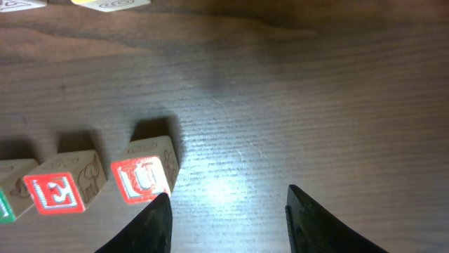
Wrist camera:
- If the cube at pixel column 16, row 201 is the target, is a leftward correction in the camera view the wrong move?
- no
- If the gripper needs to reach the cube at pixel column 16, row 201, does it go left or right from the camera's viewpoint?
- left
